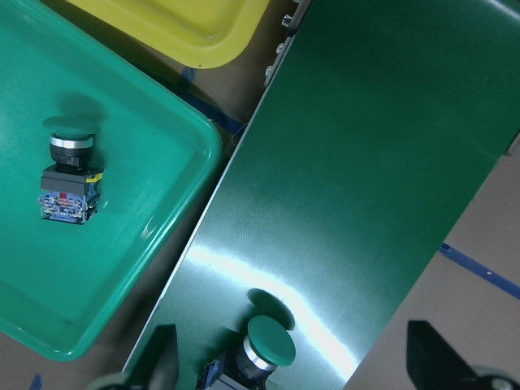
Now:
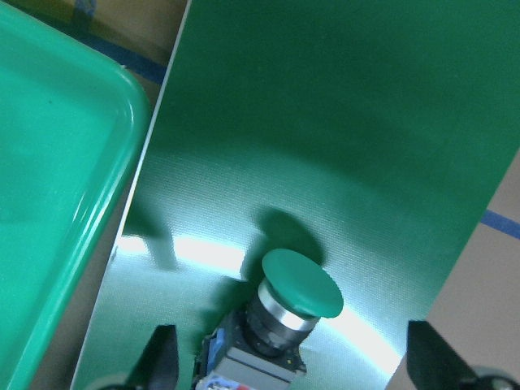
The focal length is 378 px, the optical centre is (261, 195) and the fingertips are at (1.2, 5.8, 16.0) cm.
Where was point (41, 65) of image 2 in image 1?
[153, 110]
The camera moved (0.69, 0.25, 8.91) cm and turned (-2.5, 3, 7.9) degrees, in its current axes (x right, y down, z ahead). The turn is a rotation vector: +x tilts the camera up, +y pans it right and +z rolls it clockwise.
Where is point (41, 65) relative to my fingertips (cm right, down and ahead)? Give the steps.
Match in image 1: (153, 110)
Lens distortion: small
Without the rotation = (153, 110) rotated by (2.5, -3, -7.9) degrees = (118, 108)
Parallax in x = 118 − 41 = 77 px
Pixels from centre = 118 − 261 = -143 px
Depth = (focal length × move right − pixels from centre × move ahead) ÷ parallax = (378 × 0.69 − (-143) × 8.91) ÷ 77 = (260.82 − (-1274.13)) ÷ 77 = 1534.95 ÷ 77 = 19.9 cm
Right of the camera = (x − centre x) × depth ÷ focal length = (41 − 261) × 19.9 ÷ 378 = -11.6 cm
Down from the camera = (y − centre y) × depth ÷ focal length = (65 − 195) × 19.9 ÷ 378 = -6.8 cm
From the fingertips = (right, down, depth) − fingertips = (-11.6, -6.8, 19.9) − (1.2, 5.8, 16.0) = (-12.8, -12.6, 3.9) cm
Would the fingertips close on that exact spot? no
